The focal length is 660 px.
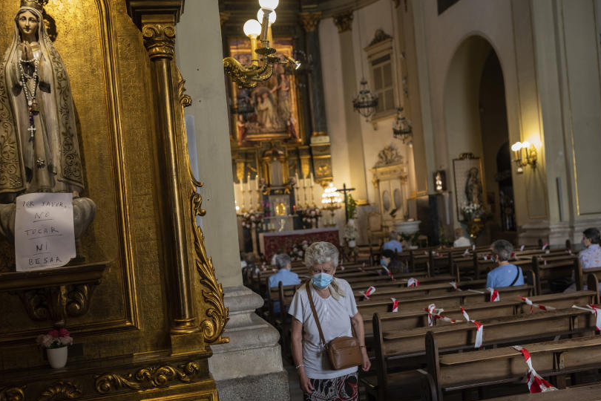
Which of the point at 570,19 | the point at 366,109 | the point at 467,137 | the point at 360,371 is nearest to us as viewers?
the point at 360,371

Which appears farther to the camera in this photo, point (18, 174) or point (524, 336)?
point (524, 336)

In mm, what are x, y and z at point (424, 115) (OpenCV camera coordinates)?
(3447, -2369, 18490)

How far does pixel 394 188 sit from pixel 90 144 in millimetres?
18149

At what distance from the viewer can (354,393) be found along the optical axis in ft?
12.4

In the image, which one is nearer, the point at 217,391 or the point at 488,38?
the point at 217,391

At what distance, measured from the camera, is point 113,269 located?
11.4 feet

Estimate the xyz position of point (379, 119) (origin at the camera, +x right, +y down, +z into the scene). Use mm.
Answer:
(2585, -2631, 21709)

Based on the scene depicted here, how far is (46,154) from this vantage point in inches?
125

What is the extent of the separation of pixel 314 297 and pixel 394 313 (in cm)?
120

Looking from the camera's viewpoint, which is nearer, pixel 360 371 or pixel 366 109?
pixel 360 371

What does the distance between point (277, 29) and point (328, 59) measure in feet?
6.54

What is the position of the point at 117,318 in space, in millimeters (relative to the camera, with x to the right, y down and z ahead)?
(-943, 607, 3445)

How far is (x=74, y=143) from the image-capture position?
11.0ft

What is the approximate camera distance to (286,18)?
22.9m

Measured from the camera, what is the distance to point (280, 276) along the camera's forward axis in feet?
26.6

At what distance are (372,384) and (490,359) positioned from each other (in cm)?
144

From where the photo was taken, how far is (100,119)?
3.49m

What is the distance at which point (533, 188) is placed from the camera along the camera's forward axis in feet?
44.2

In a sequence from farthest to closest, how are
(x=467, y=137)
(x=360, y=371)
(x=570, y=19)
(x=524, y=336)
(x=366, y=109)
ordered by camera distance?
(x=366, y=109), (x=467, y=137), (x=570, y=19), (x=360, y=371), (x=524, y=336)

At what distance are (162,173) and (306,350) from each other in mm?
1307

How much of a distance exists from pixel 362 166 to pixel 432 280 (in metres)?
14.9

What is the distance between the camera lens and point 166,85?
335cm
